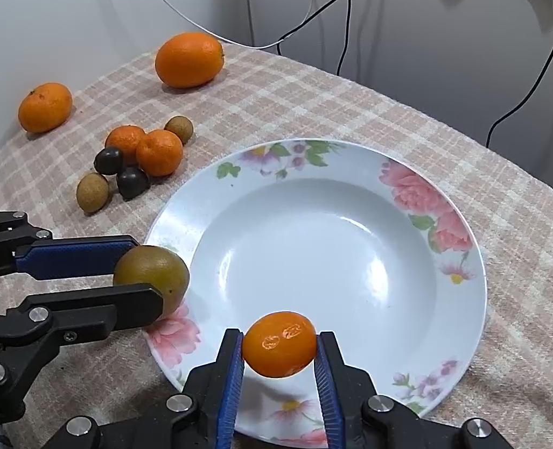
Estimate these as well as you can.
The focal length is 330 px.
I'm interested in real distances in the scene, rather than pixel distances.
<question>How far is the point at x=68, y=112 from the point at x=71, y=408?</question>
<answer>0.347 meters.</answer>
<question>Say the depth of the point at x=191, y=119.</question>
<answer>0.301 meters.</answer>
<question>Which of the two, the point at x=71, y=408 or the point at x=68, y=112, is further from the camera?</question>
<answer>The point at x=68, y=112.</answer>
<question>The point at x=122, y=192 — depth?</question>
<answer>0.235 meters.</answer>
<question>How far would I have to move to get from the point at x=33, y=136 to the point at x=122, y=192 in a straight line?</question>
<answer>0.233 meters.</answer>
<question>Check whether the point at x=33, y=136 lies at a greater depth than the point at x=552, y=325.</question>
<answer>Yes.</answer>
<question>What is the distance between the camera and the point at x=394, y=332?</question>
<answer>0.154 meters.</answer>
